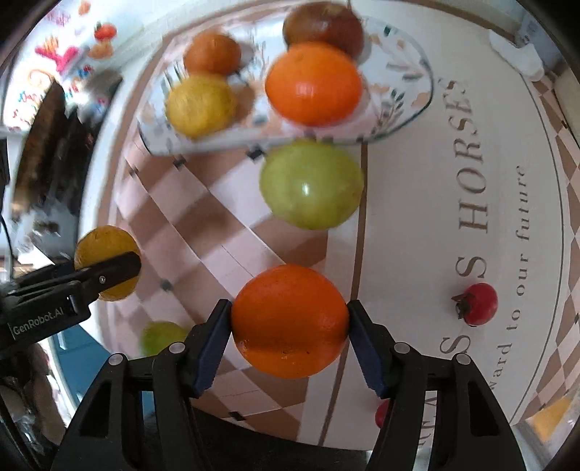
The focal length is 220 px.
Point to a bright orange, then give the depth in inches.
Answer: <290, 326>, 3 inches
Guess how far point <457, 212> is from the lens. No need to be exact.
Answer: approx. 5 inches
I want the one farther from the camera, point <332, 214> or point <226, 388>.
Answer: point <226, 388>
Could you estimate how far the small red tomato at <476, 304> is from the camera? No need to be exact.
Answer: approx. 4 inches
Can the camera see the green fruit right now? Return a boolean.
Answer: true
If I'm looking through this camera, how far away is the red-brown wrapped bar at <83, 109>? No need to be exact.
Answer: red-brown wrapped bar not found
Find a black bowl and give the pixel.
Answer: not in the image
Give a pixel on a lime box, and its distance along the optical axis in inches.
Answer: lime box not visible
